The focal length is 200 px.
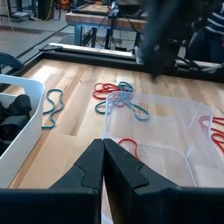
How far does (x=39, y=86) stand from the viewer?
27.9 cm

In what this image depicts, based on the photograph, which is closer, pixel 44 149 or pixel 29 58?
pixel 44 149

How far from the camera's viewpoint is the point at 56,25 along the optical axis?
4.70 metres

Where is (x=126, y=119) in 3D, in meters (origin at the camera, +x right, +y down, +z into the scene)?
(0.024, 0.013, 0.377)

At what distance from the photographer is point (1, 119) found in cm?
24.2

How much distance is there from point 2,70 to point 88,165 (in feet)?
1.63

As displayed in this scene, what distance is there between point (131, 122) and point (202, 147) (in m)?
0.12

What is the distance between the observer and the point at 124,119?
374mm

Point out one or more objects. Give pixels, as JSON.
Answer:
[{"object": "teal band", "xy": [52, 103]}]

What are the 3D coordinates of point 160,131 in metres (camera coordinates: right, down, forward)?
(0.082, 0.033, 0.362)

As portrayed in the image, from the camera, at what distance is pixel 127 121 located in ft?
1.22

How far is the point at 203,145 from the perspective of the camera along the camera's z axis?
0.34 meters

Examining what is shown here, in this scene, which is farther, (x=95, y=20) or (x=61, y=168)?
(x=95, y=20)

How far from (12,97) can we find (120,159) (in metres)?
0.27

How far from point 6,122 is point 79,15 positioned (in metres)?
1.44

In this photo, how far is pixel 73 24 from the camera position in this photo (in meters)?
1.50

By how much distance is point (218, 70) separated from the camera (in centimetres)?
58.4
